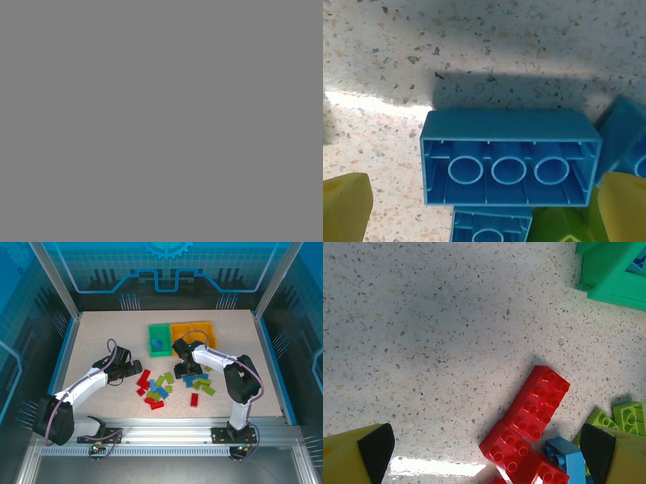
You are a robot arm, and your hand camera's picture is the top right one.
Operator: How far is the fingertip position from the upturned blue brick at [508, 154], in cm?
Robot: 1.7 cm.
